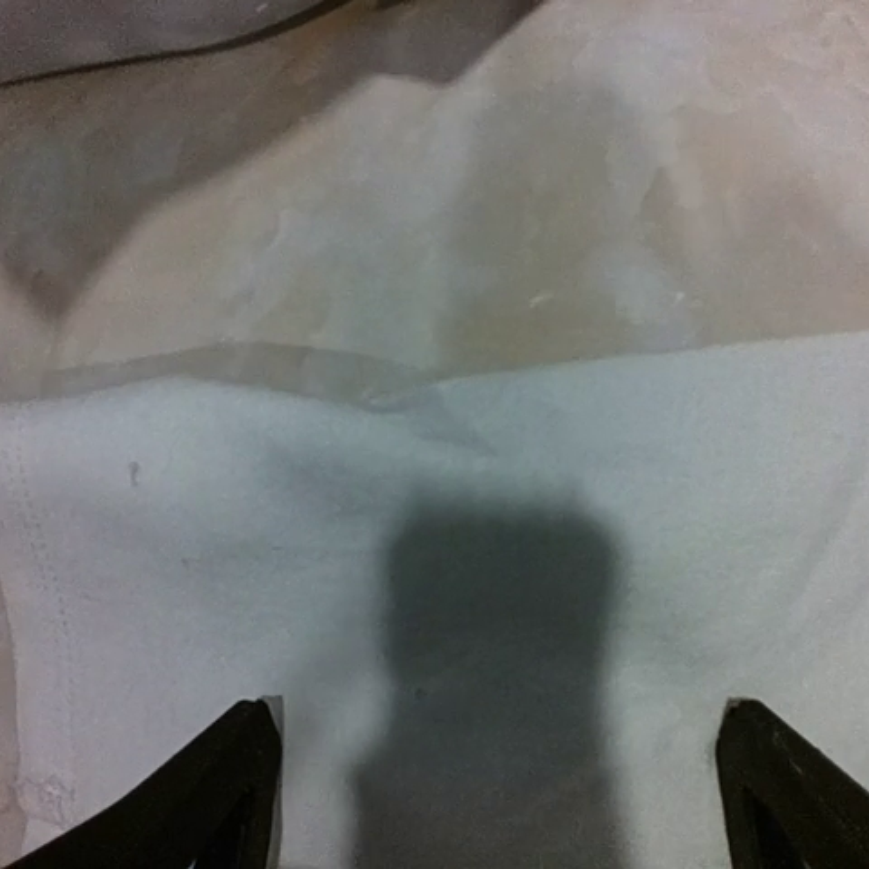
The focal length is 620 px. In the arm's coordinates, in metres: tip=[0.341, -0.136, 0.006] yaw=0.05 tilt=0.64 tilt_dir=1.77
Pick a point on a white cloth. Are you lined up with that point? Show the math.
White cloth: at (822, 529)
Spot straight below the gripper: (502, 730)
Error right in the image: about 0.059 m
Error up in the image: about 0.035 m
Image right, in the arm's axes = (cos(yaw), sin(yaw)) = (cos(0.05), sin(0.05)) = (0.999, 0.050)
Image up, in the arm's axes = (-sin(yaw), cos(yaw)) = (-0.050, 0.999)
Move = error right * image right + error up * image up = 0.059 * (0.999, 0.050) + 0.035 * (-0.050, 0.999) = (0.057, 0.038) m
New position = tip + move = (0.341, -0.136) + (0.057, 0.038) = (0.398, -0.098) m
Distance to move = sqrt(0.057^2 + 0.038^2) = 0.069 m
Lined up (within 0.02 m)? 0.069 >= 0.02, so no
